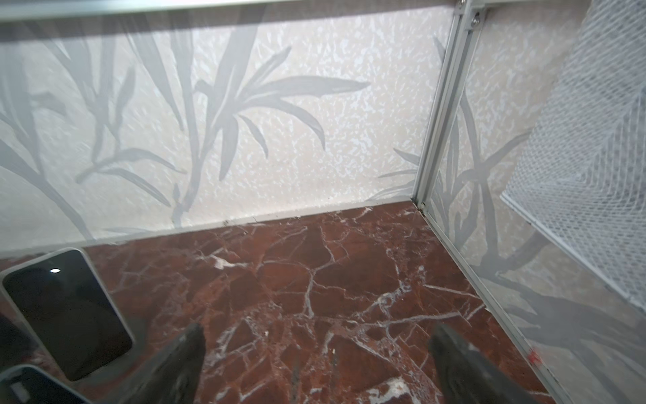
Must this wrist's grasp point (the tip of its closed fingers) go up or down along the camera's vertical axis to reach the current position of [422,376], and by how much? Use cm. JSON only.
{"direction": "down", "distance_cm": 15.6}

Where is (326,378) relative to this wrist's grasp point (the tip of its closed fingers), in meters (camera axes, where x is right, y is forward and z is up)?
(0.016, 0.200, -0.161)

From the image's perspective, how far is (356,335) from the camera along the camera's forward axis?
33.2 centimetres

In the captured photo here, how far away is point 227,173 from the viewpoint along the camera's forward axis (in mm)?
501

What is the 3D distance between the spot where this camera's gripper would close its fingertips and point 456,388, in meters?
0.053

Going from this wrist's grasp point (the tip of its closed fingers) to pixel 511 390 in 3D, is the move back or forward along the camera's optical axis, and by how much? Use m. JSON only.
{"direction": "back", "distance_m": 0.034}

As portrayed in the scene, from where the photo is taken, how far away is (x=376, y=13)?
37.3cm

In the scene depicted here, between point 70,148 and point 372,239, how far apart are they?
60.3 centimetres

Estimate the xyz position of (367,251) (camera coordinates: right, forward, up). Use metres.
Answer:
(0.103, 0.444, -0.088)

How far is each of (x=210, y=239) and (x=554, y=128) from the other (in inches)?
21.52

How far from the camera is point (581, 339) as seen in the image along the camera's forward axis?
0.924ft

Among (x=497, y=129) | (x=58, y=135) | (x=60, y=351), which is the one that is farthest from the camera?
(x=58, y=135)

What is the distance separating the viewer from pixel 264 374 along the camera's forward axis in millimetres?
302

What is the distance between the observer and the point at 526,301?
348 millimetres

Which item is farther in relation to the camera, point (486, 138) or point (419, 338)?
point (486, 138)

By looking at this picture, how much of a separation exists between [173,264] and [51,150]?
29.7 centimetres

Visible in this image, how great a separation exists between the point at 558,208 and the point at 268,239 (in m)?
0.430

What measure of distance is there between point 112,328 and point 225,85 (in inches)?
14.89

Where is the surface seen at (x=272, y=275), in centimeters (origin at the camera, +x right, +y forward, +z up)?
(-7.8, 41.7, -12.4)

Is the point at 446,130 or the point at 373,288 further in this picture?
the point at 446,130

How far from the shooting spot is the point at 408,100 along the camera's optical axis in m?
0.460

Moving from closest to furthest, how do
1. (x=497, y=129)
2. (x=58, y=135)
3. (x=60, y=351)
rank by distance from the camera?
(x=60, y=351)
(x=497, y=129)
(x=58, y=135)

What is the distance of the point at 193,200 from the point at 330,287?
36.3 centimetres

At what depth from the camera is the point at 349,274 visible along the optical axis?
409 millimetres

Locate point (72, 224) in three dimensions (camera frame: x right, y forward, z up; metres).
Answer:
(-0.551, 0.518, -0.044)

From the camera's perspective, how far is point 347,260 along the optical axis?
433mm

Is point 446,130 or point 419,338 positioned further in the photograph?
point 446,130
